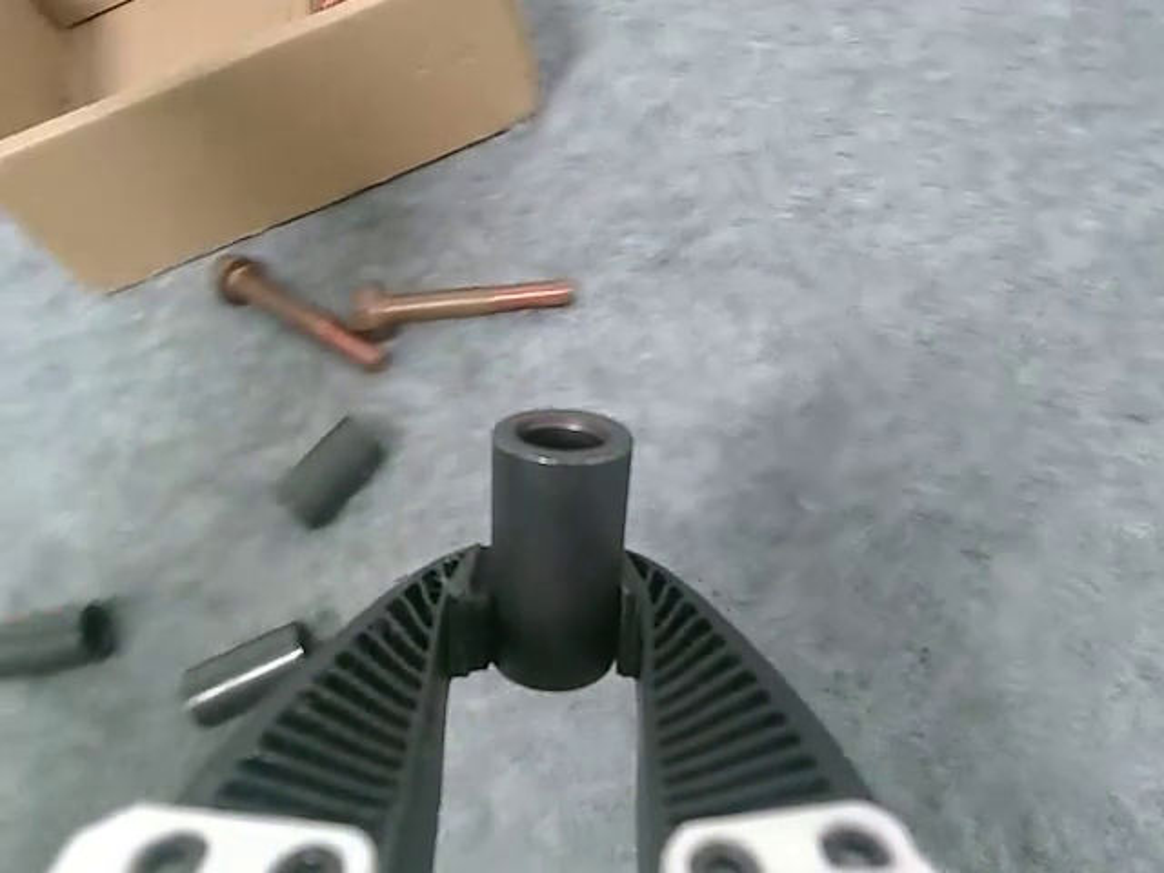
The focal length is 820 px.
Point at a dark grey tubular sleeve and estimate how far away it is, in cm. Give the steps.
Location: (562, 526)
Edges: (557, 690), (562, 410)
Span in pixels = sqrt((562 - 557)^2 + (690 - 410)^2) = 280 px
Real span: about 4.3 cm
Depth = focal length * real span / span in pixels = 820 * 4.3 / 280 = 12.6 cm
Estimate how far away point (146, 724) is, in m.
0.238
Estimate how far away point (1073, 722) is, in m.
0.206
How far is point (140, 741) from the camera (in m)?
0.236
